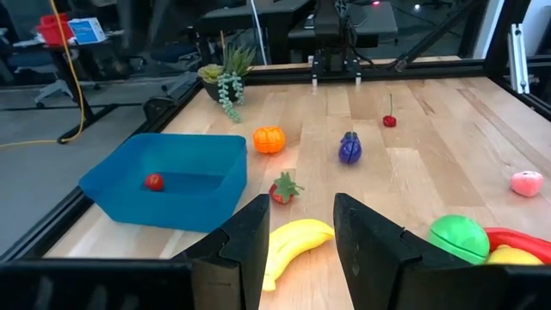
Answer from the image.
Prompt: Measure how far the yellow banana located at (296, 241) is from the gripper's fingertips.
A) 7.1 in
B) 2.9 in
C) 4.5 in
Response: A) 7.1 in

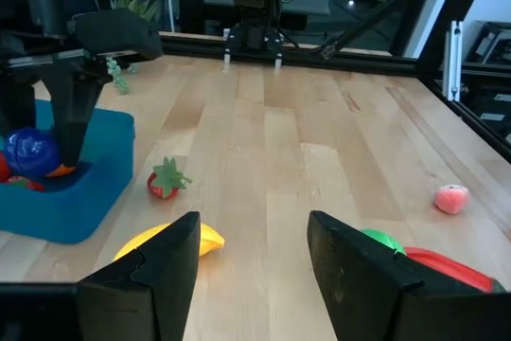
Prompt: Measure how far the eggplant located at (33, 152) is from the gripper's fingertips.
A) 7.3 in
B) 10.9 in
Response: A) 7.3 in

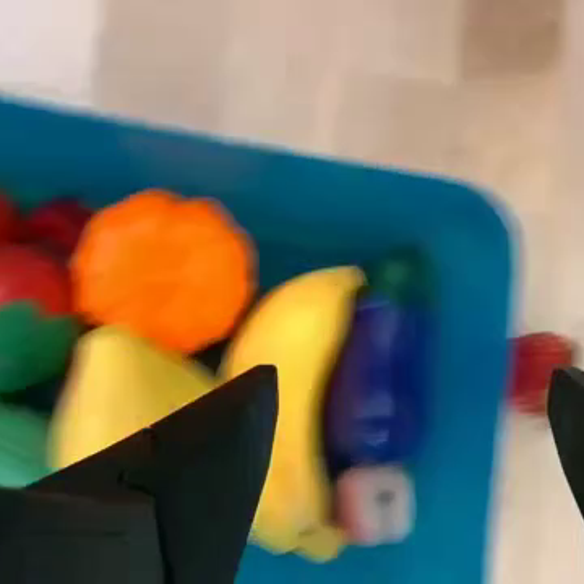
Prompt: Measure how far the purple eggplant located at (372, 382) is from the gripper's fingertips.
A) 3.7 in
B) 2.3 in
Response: B) 2.3 in

